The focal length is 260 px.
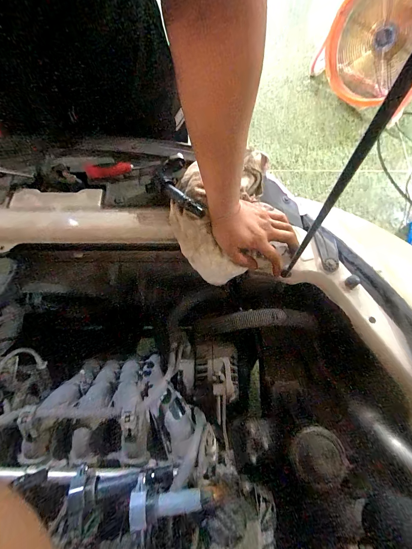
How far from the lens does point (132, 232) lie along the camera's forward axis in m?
0.514

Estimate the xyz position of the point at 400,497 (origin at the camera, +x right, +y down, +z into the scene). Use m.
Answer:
(0.299, 0.342, 0.401)

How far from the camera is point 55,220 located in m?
0.508

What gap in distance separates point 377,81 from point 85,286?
1.745 metres

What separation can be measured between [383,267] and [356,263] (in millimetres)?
46

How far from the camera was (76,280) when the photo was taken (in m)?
0.554

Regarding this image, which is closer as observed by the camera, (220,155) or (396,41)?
(220,155)

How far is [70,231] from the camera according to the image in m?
0.508

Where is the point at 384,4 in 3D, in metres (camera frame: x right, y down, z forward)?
(0.803, -1.214, 1.175)

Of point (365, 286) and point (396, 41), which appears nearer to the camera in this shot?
point (365, 286)

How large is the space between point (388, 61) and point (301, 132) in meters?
0.490

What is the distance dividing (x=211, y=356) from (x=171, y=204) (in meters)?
0.310

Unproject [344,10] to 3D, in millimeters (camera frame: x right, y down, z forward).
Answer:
(689, -1315, 1301)

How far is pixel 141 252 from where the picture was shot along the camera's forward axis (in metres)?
0.583

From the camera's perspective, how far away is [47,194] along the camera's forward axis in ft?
1.698

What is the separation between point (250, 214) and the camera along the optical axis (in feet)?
1.519

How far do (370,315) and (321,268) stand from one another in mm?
112

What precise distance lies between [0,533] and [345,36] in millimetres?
2187

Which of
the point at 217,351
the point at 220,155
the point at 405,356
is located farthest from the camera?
the point at 217,351

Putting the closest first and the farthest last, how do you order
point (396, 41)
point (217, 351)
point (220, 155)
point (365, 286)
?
point (220, 155) < point (365, 286) < point (217, 351) < point (396, 41)

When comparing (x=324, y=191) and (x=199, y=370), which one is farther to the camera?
(x=324, y=191)

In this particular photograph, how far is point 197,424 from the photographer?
0.434m

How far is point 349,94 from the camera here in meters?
1.423
